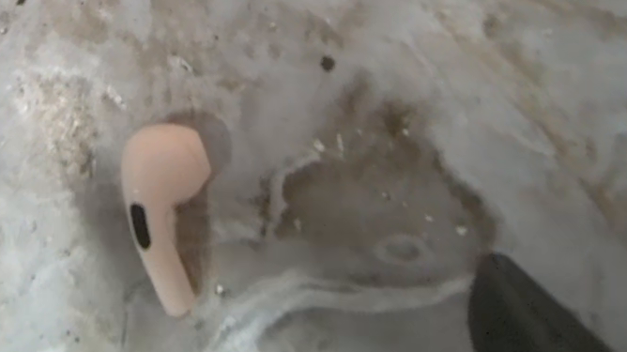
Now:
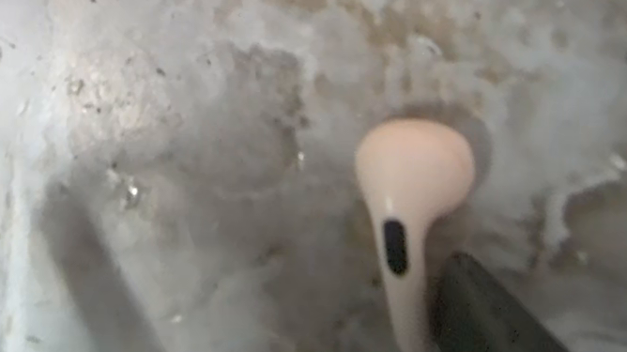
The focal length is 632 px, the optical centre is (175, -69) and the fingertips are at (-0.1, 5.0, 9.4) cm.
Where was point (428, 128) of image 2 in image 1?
[172, 130]
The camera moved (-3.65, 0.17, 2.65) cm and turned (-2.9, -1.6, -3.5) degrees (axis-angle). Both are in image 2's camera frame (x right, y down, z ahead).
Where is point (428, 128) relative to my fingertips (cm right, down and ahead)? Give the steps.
In image 1: (172, 130)
Lens distortion: small
With the camera's turn undone = (172, 130) rotated by (2.9, 1.6, 3.5) degrees = (179, 95)
Disparity in x = 179 − 428 = -249 px
Pixels from centre = 179 − 175 = 4 px
Depth = (focal length × move right − pixels from centre × move ahead) / disparity = (632 × (-3.65) − 4 × 2.65) / (-249) = (-2306.8 − 10.6) / (-249) = -2317.4 / (-249) = 9.3 cm
Right of the camera ≈ 3.7 cm
Down from the camera ≈ 2.7 cm
Offset = (right, down, depth) − fingertips = (3.7, 2.7, 9.3) − (-0.1, 5.0, 9.4) = (3.8, -2.3, -0.1) cm
If I closed now, would that point be between the fingertips? no
